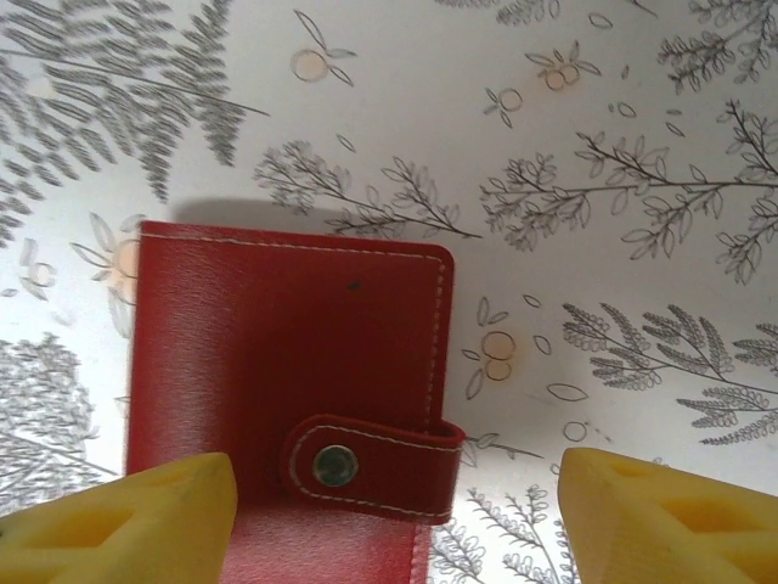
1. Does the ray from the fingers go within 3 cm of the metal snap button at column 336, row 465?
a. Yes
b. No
a. Yes
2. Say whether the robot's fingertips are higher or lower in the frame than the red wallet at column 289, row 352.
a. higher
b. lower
b. lower
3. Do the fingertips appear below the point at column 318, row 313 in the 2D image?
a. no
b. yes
b. yes
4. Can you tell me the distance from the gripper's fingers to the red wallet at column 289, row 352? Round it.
3 cm
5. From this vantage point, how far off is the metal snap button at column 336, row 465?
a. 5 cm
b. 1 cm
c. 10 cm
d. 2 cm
c. 10 cm
